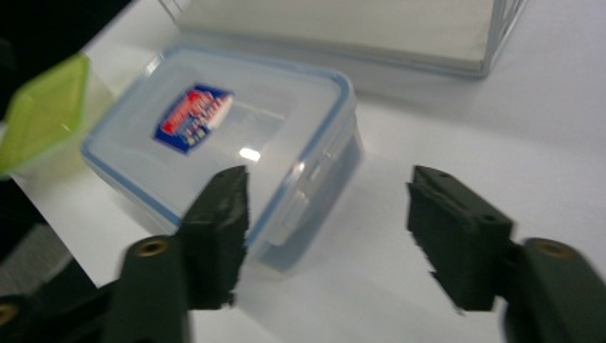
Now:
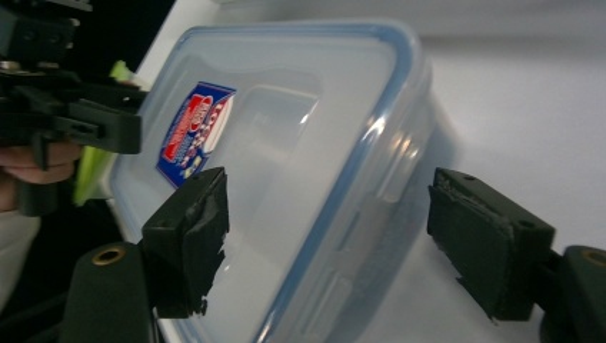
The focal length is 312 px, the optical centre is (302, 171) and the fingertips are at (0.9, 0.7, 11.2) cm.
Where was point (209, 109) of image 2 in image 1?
[210, 102]
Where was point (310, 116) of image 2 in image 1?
[286, 118]
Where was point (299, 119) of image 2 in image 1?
[278, 119]
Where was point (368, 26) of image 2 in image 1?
[328, 73]
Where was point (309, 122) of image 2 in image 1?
[284, 122]
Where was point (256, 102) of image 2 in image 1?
[250, 103]
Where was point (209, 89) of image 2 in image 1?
[207, 88]
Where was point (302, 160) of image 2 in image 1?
[278, 145]
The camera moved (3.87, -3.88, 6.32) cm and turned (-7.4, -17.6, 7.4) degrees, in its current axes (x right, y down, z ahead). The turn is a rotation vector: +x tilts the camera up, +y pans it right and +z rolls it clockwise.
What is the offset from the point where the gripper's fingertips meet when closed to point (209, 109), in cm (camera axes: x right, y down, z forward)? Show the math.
Same point in image 1: (210, 102)
Lens distortion: small
Corrected for the turn = (210, 102) rotated by (7.4, 17.6, -7.4) degrees = (296, 69)
Disparity in x = 296 - 209 = 87 px
Pixels from centre = 296 - 302 = -6 px
Depth = (focal length * move right - pixels from centre * move ahead) / disparity = (312 * 3.87 - (-6) * 6.32) / 87 = (1207.44 - (-37.92)) / 87 = 1245.36 / 87 = 14.3 cm
Right of the camera = (x - centre x) * depth / focal length = (209 - 302) * 14.3 / 312 = -4.3 cm
Down from the camera = (y - centre y) * depth / focal length = (109 - 171) * 14.3 / 312 = -2.8 cm
From the fingertips = (right, down, depth) - fingertips = (-4.3, -2.8, 14.3) - (0.9, 0.7, 11.2) = (-5.2, -3.5, 3.1) cm
Between the fingers? no
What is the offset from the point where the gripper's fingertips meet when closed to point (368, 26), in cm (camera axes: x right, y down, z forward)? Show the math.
Same point in image 1: (328, 73)
Lens distortion: small
Corrected for the turn = (328, 73) rotated by (7.4, 17.6, -7.4) degrees = (417, 8)
Disparity in x = 417 - 368 = 49 px
Pixels from centre = 417 - 302 = 115 px
Depth = (focal length * move right - pixels from centre * move ahead) / disparity = (312 * 3.87 - 115 * 6.32) / 49 = (1207.44 - 726.8) / 49 = 480.64 / 49 = 9.8 cm
Right of the camera = (x - centre x) * depth / focal length = (368 - 302) * 9.8 / 312 = 2.1 cm
Down from the camera = (y - centre y) * depth / focal length = (26 - 171) * 9.8 / 312 = -4.6 cm
From the fingertips = (right, down, depth) - fingertips = (2.1, -4.6, 9.8) - (0.9, 0.7, 11.2) = (1.2, -5.3, -1.4) cm
Between the fingers? no
